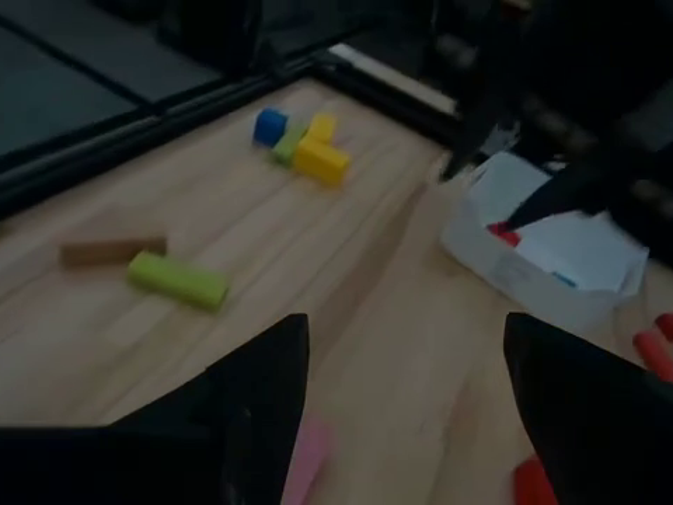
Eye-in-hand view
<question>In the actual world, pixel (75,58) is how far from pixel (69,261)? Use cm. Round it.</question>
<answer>223 centimeters</answer>
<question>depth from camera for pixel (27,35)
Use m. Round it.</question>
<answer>2.18 meters</answer>
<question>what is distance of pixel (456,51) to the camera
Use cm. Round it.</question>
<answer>27 centimeters</answer>
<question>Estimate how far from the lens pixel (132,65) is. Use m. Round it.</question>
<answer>2.24 meters</answer>
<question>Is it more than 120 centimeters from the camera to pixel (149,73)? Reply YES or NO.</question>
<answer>YES</answer>
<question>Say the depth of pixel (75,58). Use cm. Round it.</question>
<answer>215 centimeters</answer>
